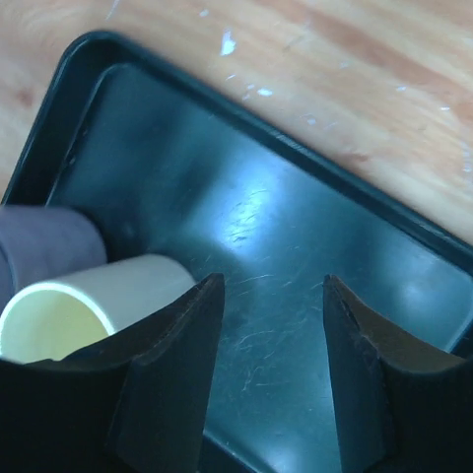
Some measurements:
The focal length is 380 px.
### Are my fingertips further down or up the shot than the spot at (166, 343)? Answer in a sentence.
In the shot, the fingertips appear further up.

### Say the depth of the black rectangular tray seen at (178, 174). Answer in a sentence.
The camera is 276 millimeters from the black rectangular tray.

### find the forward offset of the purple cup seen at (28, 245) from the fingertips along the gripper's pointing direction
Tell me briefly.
Still 60 millimeters.

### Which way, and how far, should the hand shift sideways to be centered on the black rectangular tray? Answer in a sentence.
I'd say 73 millimeters left.

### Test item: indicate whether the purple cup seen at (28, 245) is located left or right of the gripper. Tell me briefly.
From what I can see, left.

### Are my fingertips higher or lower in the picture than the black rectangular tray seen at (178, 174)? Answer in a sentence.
In the picture, the fingertips appear lower than the black rectangular tray seen at (178, 174).

